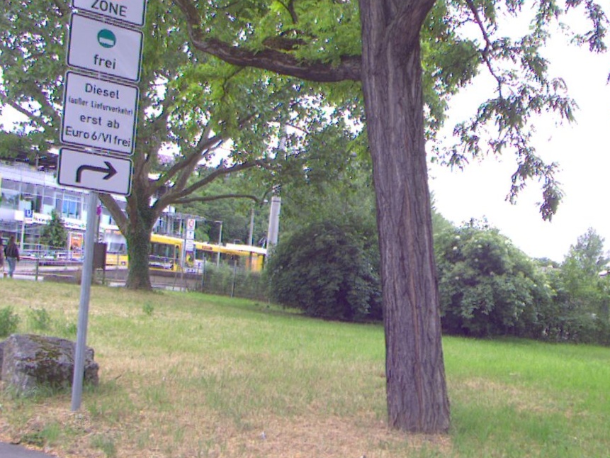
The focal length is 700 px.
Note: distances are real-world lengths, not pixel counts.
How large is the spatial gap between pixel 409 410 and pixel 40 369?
349 cm

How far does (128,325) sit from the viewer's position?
45.5 ft

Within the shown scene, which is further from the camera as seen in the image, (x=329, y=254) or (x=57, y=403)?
(x=329, y=254)

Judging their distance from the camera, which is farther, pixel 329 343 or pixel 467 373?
pixel 329 343

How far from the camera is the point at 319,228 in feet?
91.1

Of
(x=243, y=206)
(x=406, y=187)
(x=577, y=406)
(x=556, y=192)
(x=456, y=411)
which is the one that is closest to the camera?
(x=406, y=187)

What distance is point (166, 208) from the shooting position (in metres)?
28.0

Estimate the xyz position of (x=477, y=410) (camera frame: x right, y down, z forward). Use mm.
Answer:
(2001, 2012, 7796)

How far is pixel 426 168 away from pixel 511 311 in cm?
1684

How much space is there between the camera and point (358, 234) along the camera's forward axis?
95.2ft

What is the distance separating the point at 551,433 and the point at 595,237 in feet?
215

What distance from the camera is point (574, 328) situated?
25927mm

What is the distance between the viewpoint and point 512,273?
2289 cm

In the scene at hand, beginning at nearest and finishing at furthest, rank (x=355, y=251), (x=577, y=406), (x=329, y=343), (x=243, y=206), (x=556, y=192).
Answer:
(x=577, y=406) < (x=556, y=192) < (x=329, y=343) < (x=355, y=251) < (x=243, y=206)

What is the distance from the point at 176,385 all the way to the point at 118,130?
116 inches

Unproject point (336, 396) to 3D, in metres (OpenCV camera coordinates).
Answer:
(0.37, 1.89, 8.09)

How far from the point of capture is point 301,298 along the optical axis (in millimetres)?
27586

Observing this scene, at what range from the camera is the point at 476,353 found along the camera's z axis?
16274 millimetres

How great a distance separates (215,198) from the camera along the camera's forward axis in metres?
27.5

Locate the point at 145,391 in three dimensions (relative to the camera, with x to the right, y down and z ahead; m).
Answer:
(-1.64, 1.64, 7.43)

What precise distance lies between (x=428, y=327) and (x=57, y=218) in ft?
237

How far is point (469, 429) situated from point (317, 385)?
2.76 meters

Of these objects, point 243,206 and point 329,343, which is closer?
point 329,343
